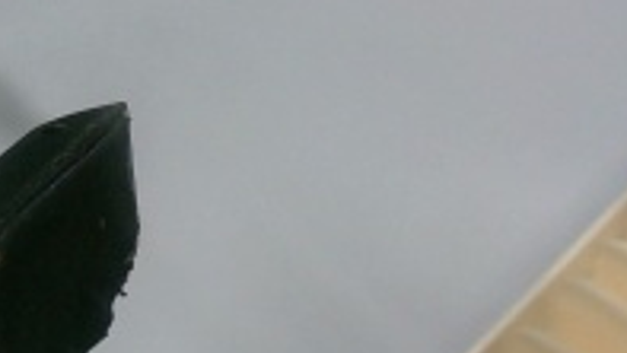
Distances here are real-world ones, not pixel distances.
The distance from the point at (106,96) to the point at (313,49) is 0.13 m.
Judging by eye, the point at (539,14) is 0.42 m from the camera.
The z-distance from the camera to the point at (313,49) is 0.43 m.
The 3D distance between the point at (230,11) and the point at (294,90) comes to 0.10 m.
